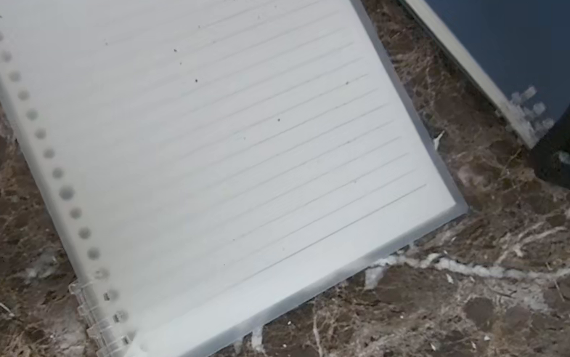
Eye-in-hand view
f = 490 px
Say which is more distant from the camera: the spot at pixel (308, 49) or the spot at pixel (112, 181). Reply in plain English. As for the spot at pixel (308, 49) and the spot at pixel (112, 181), the farther away is the spot at pixel (308, 49).
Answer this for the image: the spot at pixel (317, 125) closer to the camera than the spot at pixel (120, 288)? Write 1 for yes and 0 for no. 0
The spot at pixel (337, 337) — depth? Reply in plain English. The distance between the camera and the spot at pixel (337, 337) comes out to 9.0 inches.
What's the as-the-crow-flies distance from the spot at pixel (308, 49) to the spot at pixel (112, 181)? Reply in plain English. The spot at pixel (308, 49) and the spot at pixel (112, 181) are 4.8 inches apart.
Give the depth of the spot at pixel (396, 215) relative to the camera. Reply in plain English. The spot at pixel (396, 215) lies at roughly 10.0 inches from the camera.
